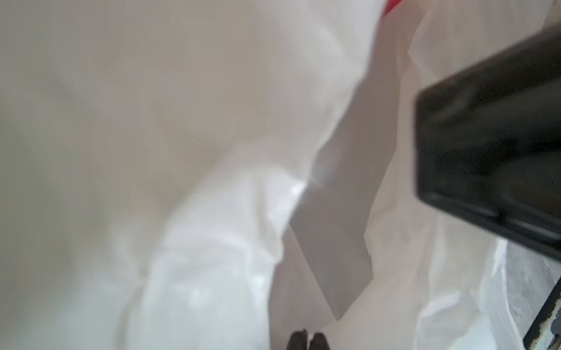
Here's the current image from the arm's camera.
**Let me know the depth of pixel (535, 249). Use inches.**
It's about 2.2in away.

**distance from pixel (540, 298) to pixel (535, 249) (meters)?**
About 0.225m.

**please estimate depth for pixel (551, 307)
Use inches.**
I'd say 8.6in.

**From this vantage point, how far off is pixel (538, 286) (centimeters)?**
Estimated at 22.0cm.

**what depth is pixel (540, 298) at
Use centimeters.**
Its depth is about 21.8cm.

